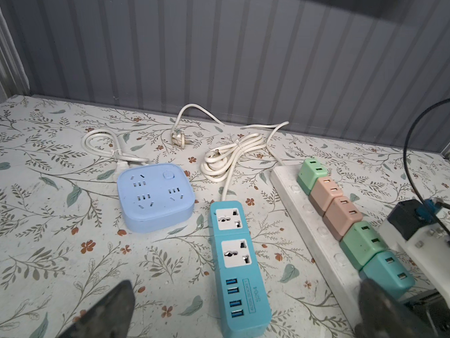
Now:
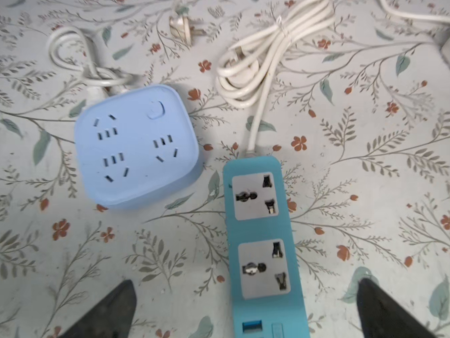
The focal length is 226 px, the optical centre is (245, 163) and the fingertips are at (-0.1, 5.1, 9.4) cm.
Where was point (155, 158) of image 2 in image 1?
[169, 198]
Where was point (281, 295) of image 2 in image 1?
[246, 265]
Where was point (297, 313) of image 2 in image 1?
[256, 274]
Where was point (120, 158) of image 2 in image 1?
[148, 196]
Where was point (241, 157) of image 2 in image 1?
[219, 202]
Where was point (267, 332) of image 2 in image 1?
[240, 283]
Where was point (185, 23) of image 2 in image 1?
[182, 137]
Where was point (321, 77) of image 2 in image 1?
[260, 171]
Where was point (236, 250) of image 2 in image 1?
[220, 244]
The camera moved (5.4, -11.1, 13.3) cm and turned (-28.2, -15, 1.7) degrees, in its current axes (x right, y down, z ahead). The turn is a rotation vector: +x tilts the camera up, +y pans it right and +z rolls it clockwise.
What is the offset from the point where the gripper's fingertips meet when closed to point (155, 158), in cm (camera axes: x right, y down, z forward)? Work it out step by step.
Same point in image 1: (169, 198)
Lens distortion: small
Corrected for the turn = (169, 198) rotated by (28.2, 15, -1.7) degrees = (229, 85)
Disparity in x = 229 - 155 = 74 px
Pixels from centre = 229 - 245 = -16 px
Depth = (focal length × move right - pixels from centre × move ahead) / disparity = (226 × 5.4 - (-16) × 13.3) / 74 = (1220.4 - (-212.8)) / 74 = 1433.2 / 74 = 19.4 cm
Right of the camera = (x - centre x) × depth / focal length = (155 - 245) × 19.4 / 226 = -7.7 cm
Down from the camera = (y - centre y) × depth / focal length = (158 - 163) × 19.4 / 226 = -0.4 cm
From the fingertips = (right, down, depth) - fingertips = (-7.7, -0.4, 19.4) - (-0.1, 5.1, 9.4) = (-7.6, -5.5, 10.0) cm
Between the fingers? no
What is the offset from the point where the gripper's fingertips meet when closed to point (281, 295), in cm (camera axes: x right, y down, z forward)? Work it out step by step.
Same point in image 1: (246, 265)
Lens distortion: small
Corrected for the turn = (246, 265) rotated by (28.2, 15, -1.7) degrees = (306, 147)
Disparity in y = 147 - 295 = -148 px
Pixels from centre = 147 - 163 = -16 px
Depth = (focal length × move down - pixels from centre × move ahead) / disparity = (226 × (-11.1) - (-16) × 13.3) / (-148) = (-2508.6 - (-212.8)) / (-148) = -2295.8 / (-148) = 15.5 cm
Right of the camera ≈ 2.4 cm
Down from the camera ≈ 8.5 cm
From the fingertips = (right, down, depth) - fingertips = (2.4, 8.5, 15.5) - (-0.1, 5.1, 9.4) = (2.5, 3.4, 6.1) cm
Between the fingers? no
